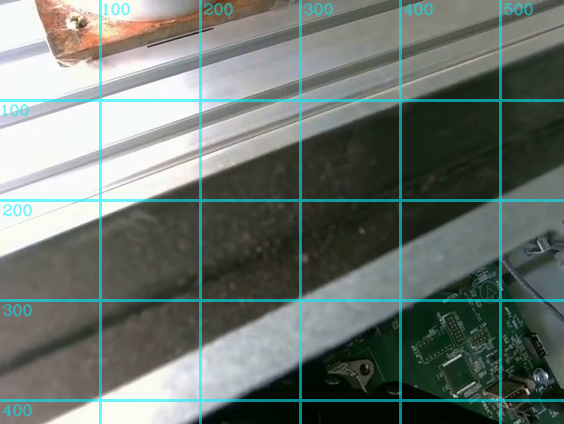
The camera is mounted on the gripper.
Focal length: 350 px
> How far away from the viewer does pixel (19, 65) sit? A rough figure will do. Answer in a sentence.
The camera is 0.21 metres from pixel (19, 65).
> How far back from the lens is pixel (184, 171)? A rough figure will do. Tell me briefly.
Depth: 0.21 metres.
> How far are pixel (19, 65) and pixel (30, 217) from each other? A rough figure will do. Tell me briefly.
Around 0.09 metres.
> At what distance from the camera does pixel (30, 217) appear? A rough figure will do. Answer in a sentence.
I'd estimate 0.19 metres.
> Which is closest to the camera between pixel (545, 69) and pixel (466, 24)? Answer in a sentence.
I'd say pixel (545, 69).
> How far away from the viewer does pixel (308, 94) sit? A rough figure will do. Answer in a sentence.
It's 0.23 metres away.
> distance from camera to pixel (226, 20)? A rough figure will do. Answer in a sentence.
I'd say 0.23 metres.
